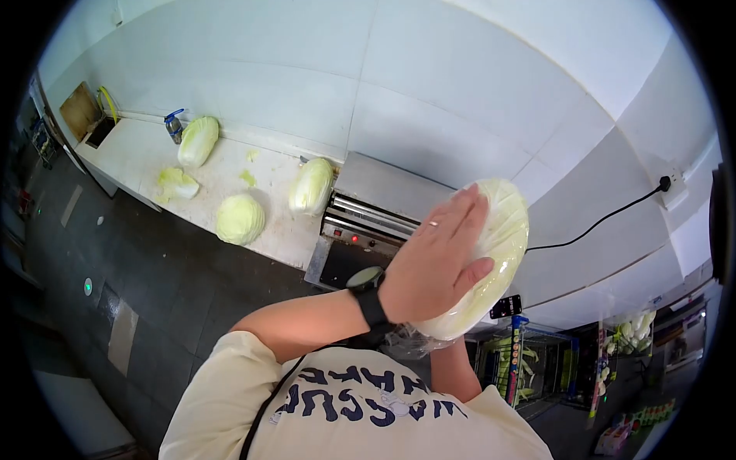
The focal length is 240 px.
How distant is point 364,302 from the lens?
241mm

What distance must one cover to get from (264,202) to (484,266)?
795 mm

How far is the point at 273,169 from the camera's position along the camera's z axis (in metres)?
0.877

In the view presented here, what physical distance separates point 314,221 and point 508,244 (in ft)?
2.146

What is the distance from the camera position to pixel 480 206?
253mm

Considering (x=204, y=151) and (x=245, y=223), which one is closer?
(x=245, y=223)

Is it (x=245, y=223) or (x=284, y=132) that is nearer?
(x=245, y=223)

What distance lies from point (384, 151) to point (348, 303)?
2.204ft

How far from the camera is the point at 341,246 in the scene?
0.685m

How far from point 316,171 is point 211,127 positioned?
575 mm

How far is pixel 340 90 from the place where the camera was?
0.756 meters

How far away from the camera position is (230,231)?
676mm

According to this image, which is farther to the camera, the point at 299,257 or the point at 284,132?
the point at 284,132

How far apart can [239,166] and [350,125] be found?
48.7cm

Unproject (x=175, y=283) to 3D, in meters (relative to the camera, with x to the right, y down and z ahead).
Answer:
(-1.399, 0.401, 1.286)

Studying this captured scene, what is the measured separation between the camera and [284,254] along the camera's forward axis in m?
0.757

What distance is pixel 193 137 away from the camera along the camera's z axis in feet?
2.390

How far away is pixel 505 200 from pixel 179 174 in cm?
115.3

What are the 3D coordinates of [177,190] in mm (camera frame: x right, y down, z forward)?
(-800, -161, 756)

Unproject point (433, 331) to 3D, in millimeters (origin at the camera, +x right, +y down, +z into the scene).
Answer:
(83, 130, 277)

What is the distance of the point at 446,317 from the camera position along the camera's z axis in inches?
10.40
